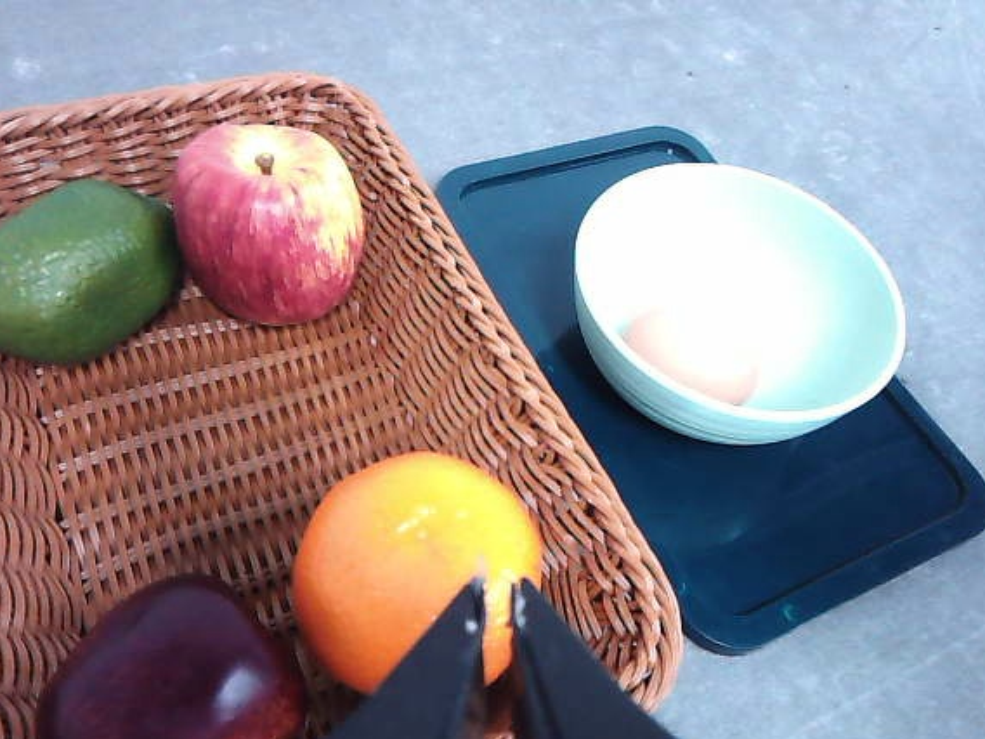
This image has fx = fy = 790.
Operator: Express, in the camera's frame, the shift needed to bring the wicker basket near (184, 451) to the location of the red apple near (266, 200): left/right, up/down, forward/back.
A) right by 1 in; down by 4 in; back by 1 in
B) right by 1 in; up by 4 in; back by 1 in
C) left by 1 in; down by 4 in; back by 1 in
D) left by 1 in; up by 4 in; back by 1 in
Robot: B
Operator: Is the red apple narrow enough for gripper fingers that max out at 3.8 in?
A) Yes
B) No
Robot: A
